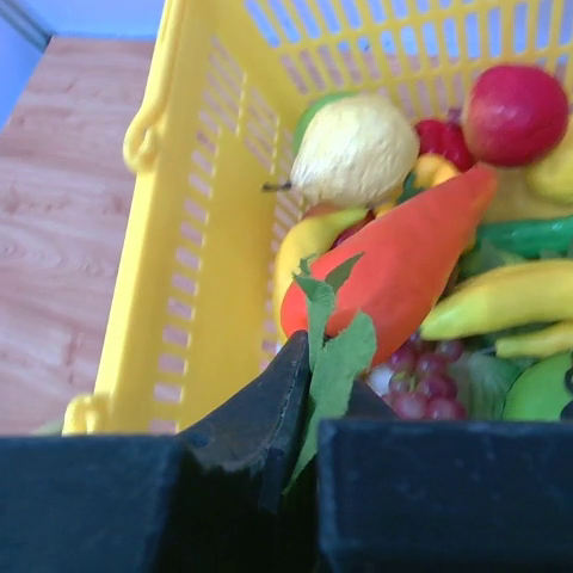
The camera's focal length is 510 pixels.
### Would a 33 mm gap between the fingers be too small for the red apple?
Yes

### Which direction, right or left, gets the red apple over to the pale lemon?
Left

### Imagine sliding the pale lemon at column 353, row 148 to where the yellow basket at column 197, row 179 is: how far left/right, up/down and forward/back does it go, by the camera's axes?
Left: 97 mm, down: 18 mm, forward: 4 mm

